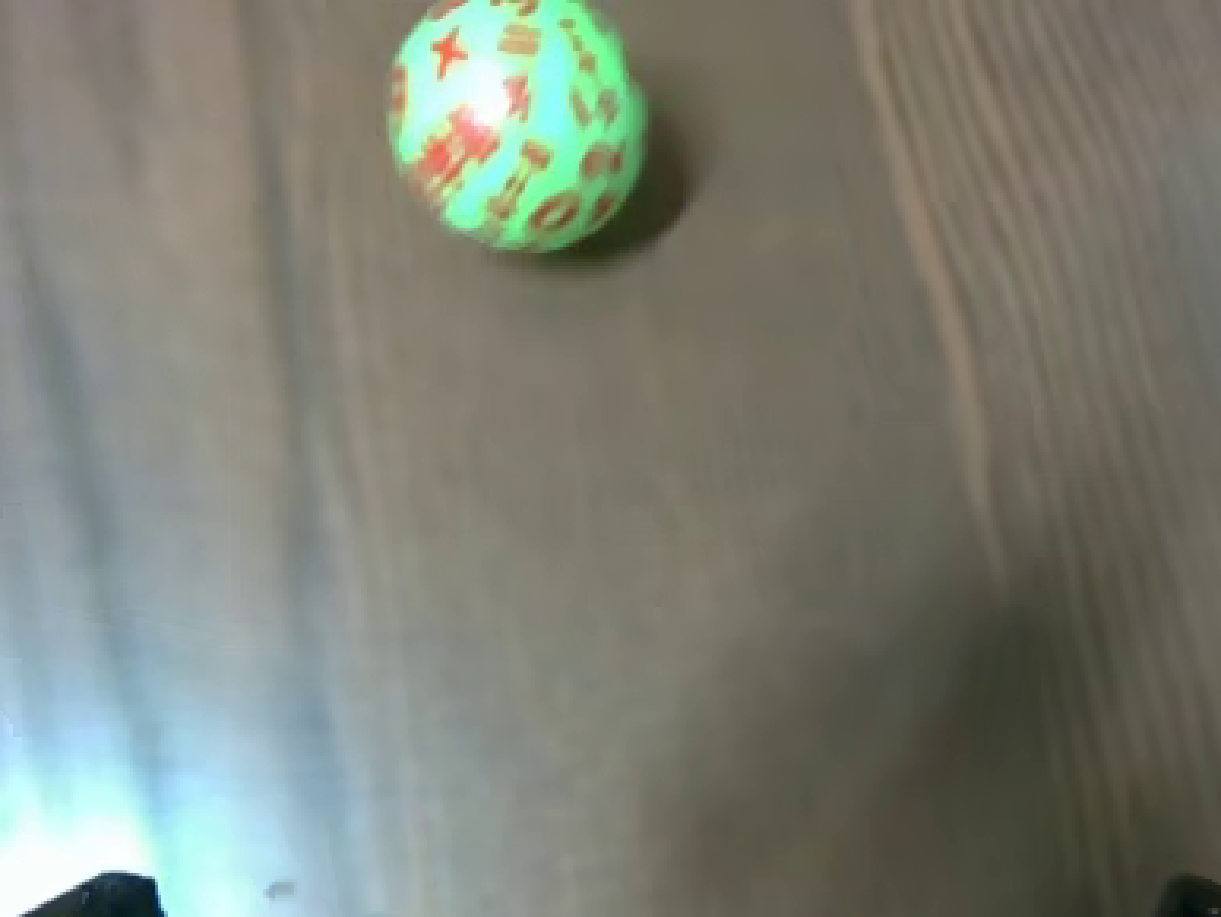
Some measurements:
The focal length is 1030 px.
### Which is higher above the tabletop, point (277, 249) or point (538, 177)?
Point (538, 177)

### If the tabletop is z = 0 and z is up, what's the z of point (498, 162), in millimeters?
52 mm

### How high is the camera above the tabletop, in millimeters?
278 mm

